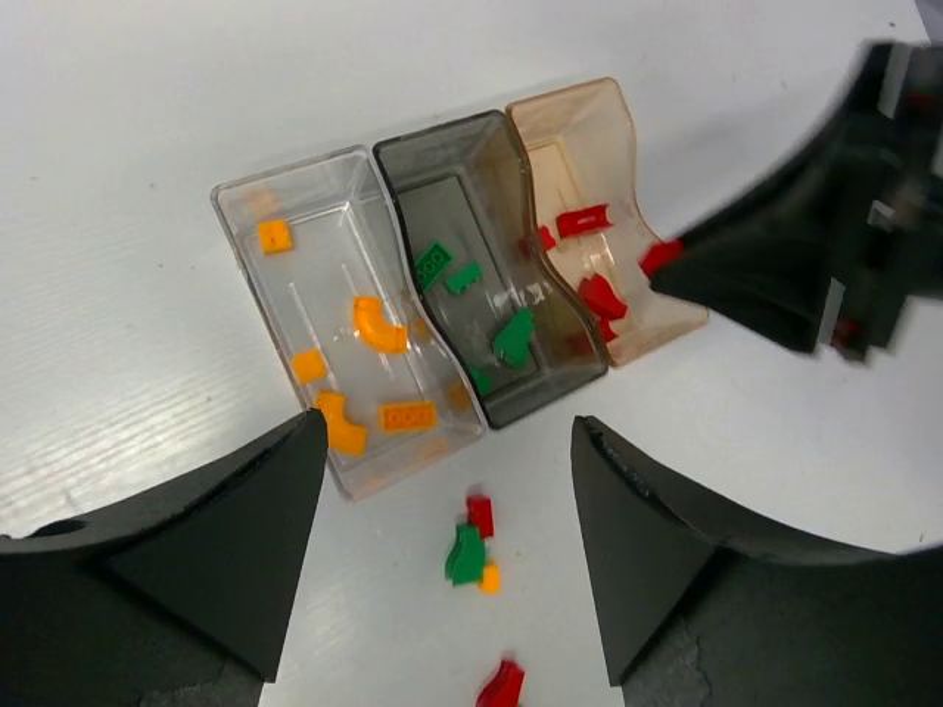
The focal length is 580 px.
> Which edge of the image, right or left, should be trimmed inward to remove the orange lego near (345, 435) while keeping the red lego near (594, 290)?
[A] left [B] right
A
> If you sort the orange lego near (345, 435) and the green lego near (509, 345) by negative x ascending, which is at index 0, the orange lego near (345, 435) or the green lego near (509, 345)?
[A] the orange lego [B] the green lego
B
